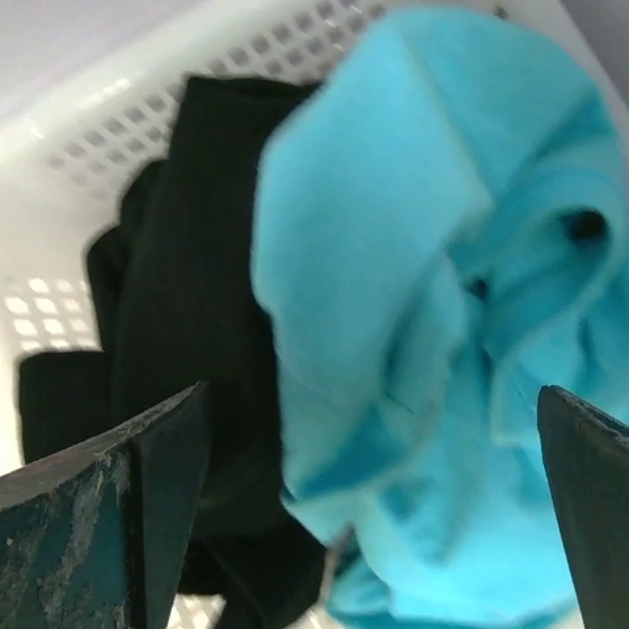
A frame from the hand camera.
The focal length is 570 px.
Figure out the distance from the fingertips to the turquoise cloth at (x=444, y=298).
34 millimeters

